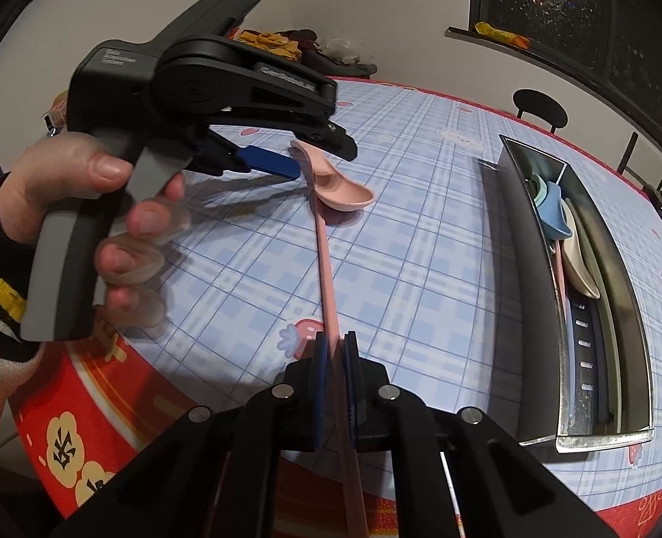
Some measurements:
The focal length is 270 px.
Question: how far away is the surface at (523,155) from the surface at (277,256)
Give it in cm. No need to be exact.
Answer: Roughly 27cm.

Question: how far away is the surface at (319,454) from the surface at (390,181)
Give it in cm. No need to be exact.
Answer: Roughly 21cm.

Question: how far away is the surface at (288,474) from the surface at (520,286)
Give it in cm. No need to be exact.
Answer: Roughly 18cm.

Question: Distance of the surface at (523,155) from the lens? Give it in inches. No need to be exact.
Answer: The depth is 9in.

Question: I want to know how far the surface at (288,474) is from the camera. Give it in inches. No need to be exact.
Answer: Somewhere near 4in.

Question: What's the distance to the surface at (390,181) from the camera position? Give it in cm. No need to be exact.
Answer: Depth: 22cm.

